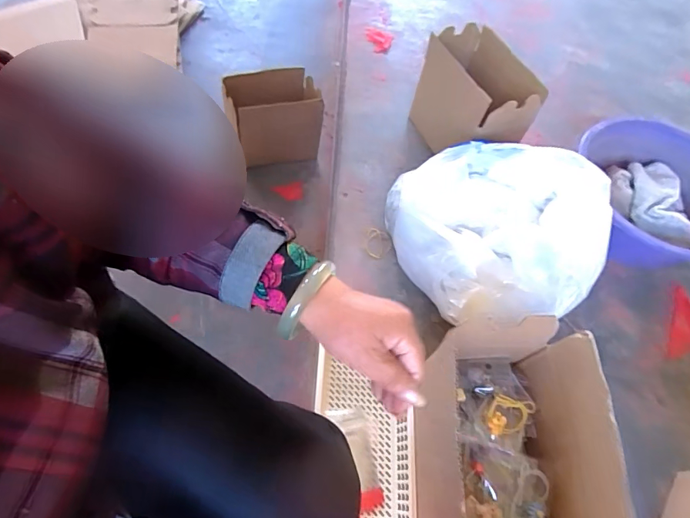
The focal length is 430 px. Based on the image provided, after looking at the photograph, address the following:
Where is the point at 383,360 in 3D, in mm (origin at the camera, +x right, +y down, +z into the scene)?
(27, 75, 321)

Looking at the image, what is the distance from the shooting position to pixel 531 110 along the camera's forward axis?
701mm

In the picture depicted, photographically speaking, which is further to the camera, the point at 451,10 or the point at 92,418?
the point at 451,10

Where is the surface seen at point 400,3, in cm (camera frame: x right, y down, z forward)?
(14.2, -66.5, 112.8)

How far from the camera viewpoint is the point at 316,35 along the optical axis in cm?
130.2

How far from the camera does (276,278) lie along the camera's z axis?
33.1 centimetres

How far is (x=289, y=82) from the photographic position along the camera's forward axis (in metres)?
0.967

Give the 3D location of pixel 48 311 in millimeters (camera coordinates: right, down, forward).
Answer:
(-153, 27, 209)

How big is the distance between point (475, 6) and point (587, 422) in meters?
1.100

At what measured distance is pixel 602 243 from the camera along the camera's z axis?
2.107ft

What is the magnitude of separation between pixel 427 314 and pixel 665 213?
43.2 centimetres

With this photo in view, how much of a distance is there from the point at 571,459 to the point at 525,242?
0.972 feet

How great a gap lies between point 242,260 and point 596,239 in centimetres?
53.8

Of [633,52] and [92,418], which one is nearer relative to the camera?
[92,418]

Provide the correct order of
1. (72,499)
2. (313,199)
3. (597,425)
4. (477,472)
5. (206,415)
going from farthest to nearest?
1. (313,199)
2. (477,472)
3. (597,425)
4. (206,415)
5. (72,499)

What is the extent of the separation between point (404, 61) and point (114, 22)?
0.860 m

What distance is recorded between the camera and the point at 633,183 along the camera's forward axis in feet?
2.644

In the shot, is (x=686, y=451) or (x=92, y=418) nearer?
(x=92, y=418)

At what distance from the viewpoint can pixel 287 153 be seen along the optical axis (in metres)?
1.031

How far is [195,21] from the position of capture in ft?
4.118

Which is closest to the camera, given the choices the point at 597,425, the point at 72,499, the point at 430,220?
the point at 72,499

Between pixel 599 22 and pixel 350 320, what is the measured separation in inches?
48.29

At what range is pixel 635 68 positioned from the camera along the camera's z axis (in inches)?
42.70
